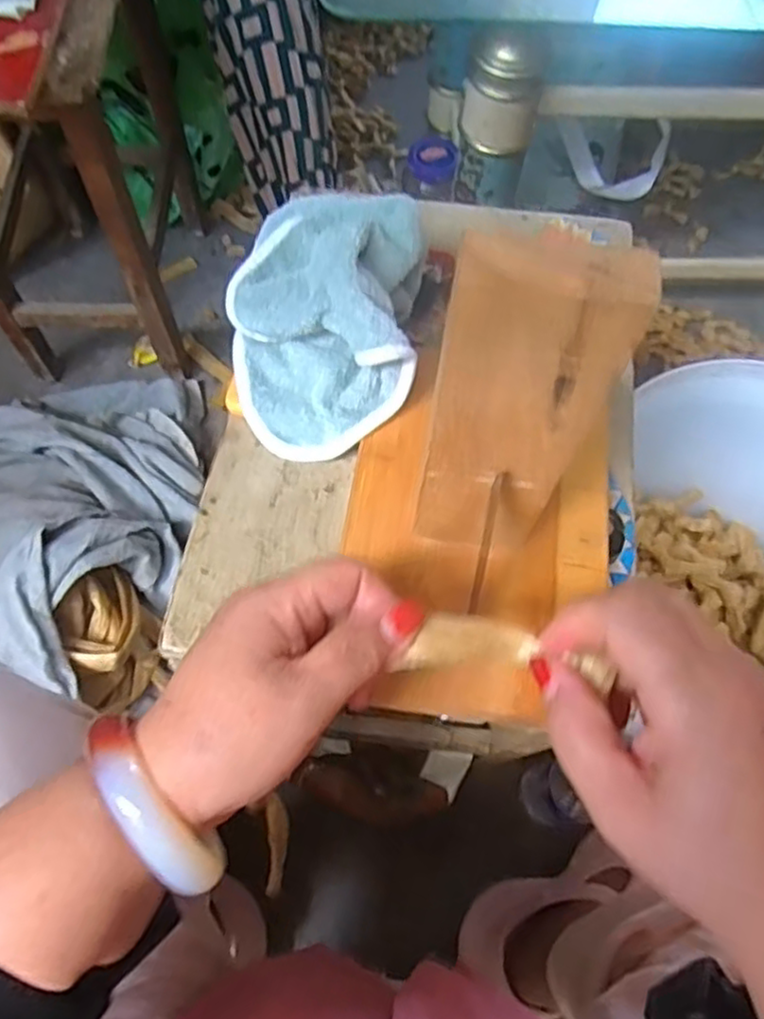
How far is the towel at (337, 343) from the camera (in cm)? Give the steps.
Edges: (326, 192), (326, 461)
True size ≈ 15.6 cm
Size in pixels = 461 − 192 = 269 px
Focal length ≈ 700 px
Distance from the camera = focal length × true size / size in pixels = 700 × 15.6 / 269 = 40.6 cm
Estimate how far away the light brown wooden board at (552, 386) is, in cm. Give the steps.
Edges: (569, 230), (506, 544)
True size ≈ 12.8 cm
Size in pixels = √((569 − 506)² + (544 − 230)²) = 320 px
Distance from the camera = focal length × true size / size in pixels = 700 × 12.8 / 320 = 28.0 cm
